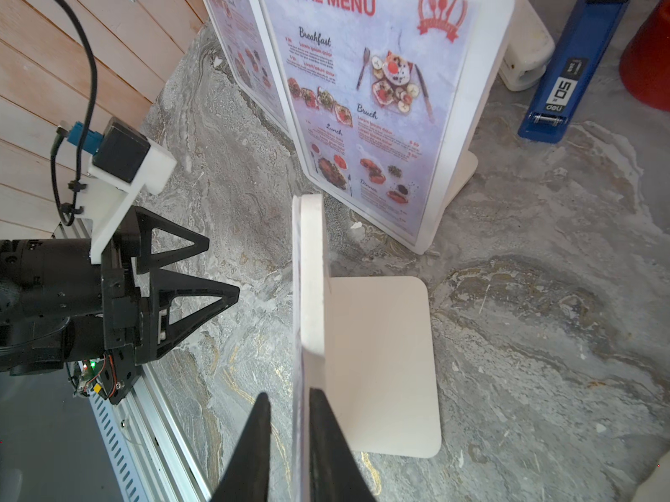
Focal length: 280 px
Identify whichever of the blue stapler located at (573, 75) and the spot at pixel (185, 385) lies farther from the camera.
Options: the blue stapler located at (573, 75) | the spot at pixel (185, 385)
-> the spot at pixel (185, 385)
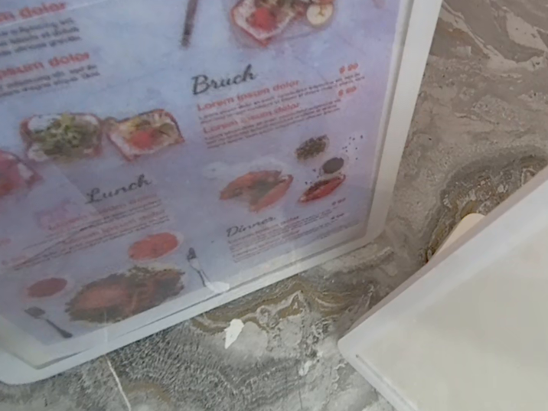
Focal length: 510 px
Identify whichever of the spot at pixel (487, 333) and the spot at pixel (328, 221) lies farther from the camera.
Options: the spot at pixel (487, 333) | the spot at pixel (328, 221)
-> the spot at pixel (328, 221)
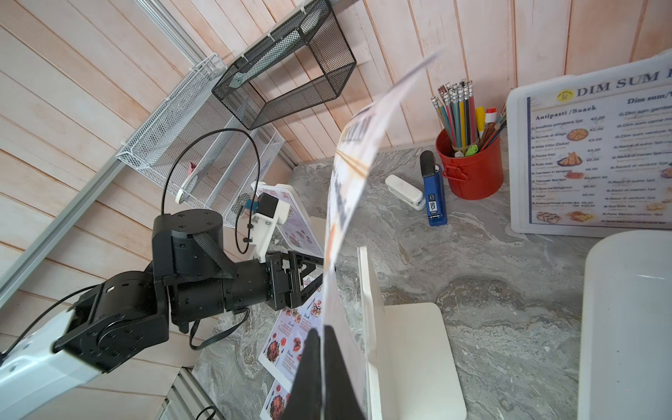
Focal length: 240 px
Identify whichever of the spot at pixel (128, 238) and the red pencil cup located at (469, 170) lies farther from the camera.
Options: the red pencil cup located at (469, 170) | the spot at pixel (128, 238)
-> the spot at pixel (128, 238)
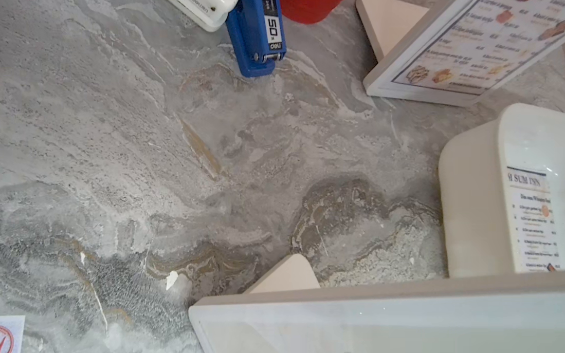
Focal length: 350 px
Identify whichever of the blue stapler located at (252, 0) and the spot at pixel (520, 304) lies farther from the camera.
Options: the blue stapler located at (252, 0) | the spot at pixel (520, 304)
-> the blue stapler located at (252, 0)
